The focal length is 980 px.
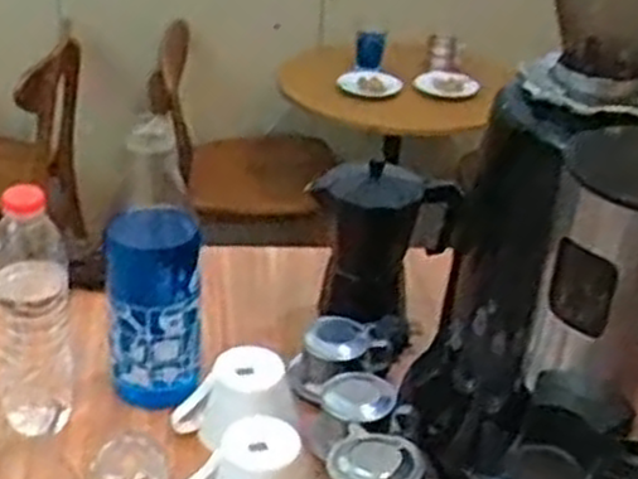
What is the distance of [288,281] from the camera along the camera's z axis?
109.8cm

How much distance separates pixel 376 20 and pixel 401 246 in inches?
68.09

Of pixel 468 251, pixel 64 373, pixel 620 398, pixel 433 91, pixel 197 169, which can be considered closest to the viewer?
pixel 620 398

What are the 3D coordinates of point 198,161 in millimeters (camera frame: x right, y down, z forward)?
(-309, -199, 2490)

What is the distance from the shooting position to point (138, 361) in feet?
2.726

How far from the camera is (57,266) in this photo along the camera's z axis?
31.23 inches

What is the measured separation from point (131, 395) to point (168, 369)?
0.168 ft

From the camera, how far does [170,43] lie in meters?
2.589

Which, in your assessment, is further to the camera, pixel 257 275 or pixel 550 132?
pixel 257 275

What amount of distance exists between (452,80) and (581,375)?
1.583 meters

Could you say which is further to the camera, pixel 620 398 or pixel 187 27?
pixel 187 27

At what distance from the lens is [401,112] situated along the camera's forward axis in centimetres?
211.6

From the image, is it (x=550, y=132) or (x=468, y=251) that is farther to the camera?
(x=468, y=251)

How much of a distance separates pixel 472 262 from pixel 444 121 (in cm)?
107.6

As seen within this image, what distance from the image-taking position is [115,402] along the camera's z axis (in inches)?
34.58

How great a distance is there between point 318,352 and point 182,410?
0.135 metres

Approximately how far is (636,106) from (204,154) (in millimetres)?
1912

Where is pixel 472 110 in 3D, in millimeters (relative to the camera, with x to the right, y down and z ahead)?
(317, -268, 2043)

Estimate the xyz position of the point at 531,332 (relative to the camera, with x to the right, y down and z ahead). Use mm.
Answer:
(191, 83, 886)

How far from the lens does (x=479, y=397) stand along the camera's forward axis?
81.4 cm

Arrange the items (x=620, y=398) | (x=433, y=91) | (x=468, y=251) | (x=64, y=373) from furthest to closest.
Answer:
(x=433, y=91)
(x=468, y=251)
(x=64, y=373)
(x=620, y=398)

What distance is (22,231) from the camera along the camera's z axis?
74.8cm

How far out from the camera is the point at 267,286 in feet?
3.596
